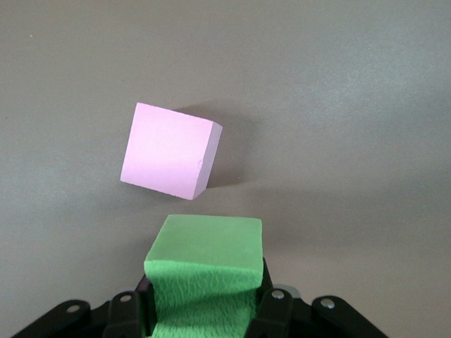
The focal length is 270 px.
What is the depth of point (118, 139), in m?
0.265
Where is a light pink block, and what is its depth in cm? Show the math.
Location: (173, 144)
Opposite edges: (159, 191), (180, 112)
Span in the image = √((180 - 159)² + (191 - 112)²) = 82 px
Actual span ≈ 6.0 cm
Distance = focal length × actual span / span in the image = 270 × 6.0 / 82 = 19.8 cm
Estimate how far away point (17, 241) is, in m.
0.288
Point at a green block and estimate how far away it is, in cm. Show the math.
Location: (204, 262)
Opposite edges: (146, 276), (261, 276)
Span in the image = 261 - 146 = 115 px
Actual span ≈ 5.3 cm
Distance = focal length × actual span / span in the image = 270 × 5.3 / 115 = 12.4 cm
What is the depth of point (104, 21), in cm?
25.6
